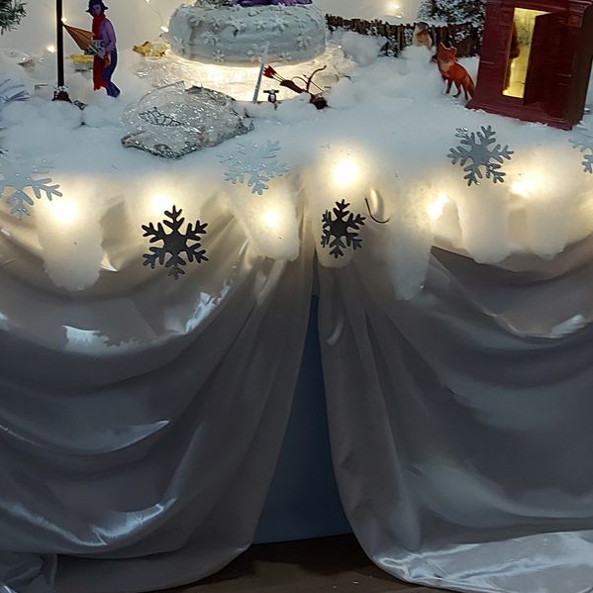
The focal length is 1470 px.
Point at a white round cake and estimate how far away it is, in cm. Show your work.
Position in the image: (247, 34)
Edges: (168, 34), (324, 34)
Size in the image = 324 - 168 = 156 px
Physical size ~ 27.5 cm
Distance = focal length * physical size / size in the image = 1470 * 27.5 / 156 = 259.1 cm
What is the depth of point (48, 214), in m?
2.26
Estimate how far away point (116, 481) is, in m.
2.42
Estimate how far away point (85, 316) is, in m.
2.31
